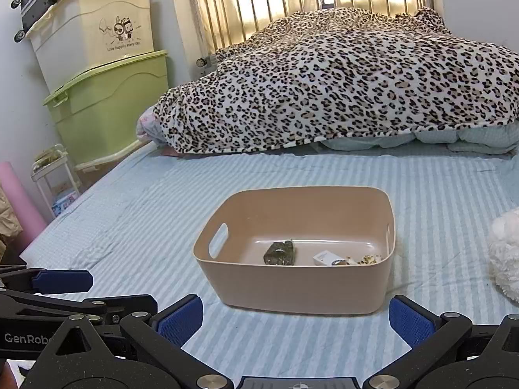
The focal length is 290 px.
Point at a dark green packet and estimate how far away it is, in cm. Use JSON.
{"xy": [279, 253], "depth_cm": 52.0}
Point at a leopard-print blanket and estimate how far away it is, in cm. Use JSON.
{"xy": [356, 81], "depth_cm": 73.6}
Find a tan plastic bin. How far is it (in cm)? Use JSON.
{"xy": [294, 288], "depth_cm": 38.7}
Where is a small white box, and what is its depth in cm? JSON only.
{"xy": [328, 257], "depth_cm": 50.0}
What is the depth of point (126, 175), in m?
1.020
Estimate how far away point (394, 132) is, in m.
0.785
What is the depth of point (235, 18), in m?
1.707
